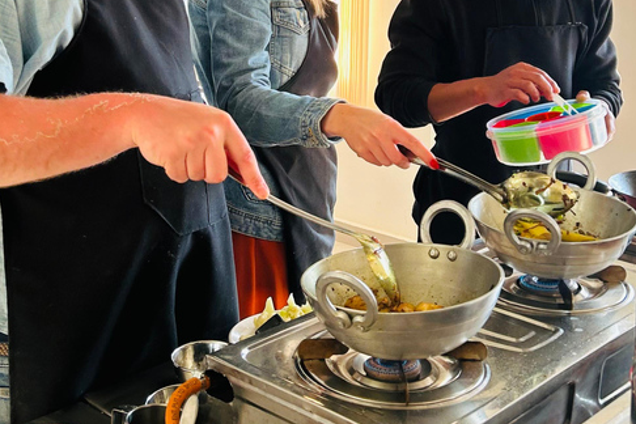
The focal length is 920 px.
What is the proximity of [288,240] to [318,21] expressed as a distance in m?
0.52

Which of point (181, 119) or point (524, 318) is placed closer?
point (181, 119)

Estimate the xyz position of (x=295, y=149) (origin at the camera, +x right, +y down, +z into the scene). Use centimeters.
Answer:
(-5, -15, 213)

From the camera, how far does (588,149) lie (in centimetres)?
176

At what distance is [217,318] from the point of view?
1.57 m

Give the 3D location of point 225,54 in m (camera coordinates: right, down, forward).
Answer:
(-0.19, -0.33, 1.89)

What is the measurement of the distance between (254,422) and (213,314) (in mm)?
486

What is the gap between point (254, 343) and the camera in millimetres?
1183

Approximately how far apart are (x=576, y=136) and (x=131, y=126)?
0.93m

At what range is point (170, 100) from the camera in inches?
42.7

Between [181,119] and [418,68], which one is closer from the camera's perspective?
[181,119]

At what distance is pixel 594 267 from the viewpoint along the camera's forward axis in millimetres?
1308

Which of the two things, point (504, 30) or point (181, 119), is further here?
point (504, 30)

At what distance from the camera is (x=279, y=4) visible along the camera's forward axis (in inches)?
78.3

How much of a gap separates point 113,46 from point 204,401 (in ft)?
1.75

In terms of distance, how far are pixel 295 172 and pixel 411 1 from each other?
1.68 ft

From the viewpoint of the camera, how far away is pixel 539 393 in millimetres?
1082

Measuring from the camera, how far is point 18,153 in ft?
3.64

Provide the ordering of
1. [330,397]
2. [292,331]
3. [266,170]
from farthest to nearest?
[266,170] > [292,331] > [330,397]

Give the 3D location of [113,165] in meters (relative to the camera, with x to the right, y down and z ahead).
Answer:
(-0.30, -0.07, 1.35)

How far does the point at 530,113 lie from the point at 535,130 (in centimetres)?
16

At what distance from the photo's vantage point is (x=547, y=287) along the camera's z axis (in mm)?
1367

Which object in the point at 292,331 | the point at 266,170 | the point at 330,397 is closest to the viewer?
the point at 330,397
